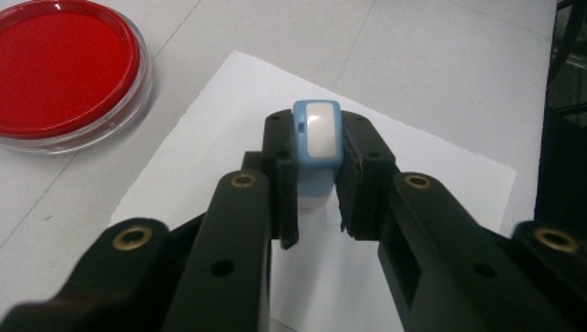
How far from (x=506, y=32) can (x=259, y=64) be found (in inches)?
5.97

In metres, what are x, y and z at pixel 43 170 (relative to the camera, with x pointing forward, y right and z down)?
(0.128, -0.108, 0.002)

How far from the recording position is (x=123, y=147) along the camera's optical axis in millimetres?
135

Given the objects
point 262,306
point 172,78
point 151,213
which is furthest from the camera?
point 172,78

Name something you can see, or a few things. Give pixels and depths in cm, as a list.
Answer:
- stamp (317, 141): 10.1 cm
- paper (445, 172): 14.2 cm

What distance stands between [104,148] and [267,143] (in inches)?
3.44

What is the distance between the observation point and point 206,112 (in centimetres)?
14.5

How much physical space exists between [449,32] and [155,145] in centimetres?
17.6

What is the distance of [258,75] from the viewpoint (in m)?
0.155

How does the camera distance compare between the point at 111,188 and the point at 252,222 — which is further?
the point at 111,188

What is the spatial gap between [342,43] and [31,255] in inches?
6.83

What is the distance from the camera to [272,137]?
97 millimetres

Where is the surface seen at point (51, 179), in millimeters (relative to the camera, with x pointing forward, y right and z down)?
(127, -103, 6)

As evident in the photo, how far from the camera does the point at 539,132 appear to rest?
0.510ft

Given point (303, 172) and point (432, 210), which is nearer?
point (432, 210)

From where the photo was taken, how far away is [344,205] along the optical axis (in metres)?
0.098

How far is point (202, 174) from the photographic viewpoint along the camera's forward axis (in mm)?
133

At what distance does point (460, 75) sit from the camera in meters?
0.166
